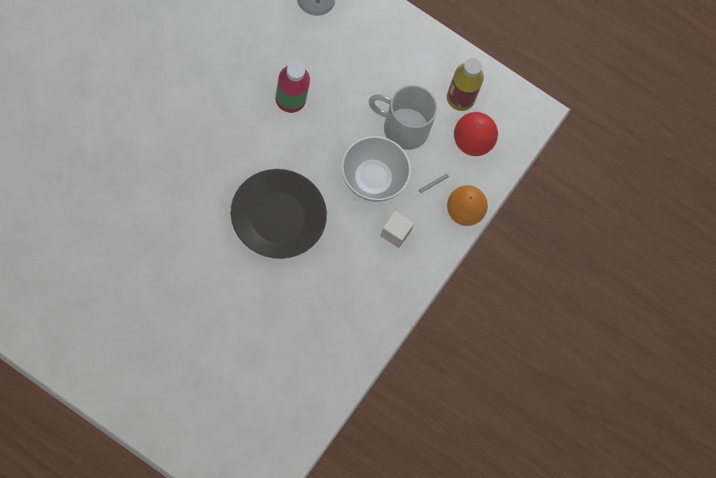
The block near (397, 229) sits 309 centimeters from the camera.
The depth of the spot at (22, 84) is 315 centimeters.
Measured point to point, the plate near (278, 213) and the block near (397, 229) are 20 centimeters apart.
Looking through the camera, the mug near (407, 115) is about 320 centimeters away.
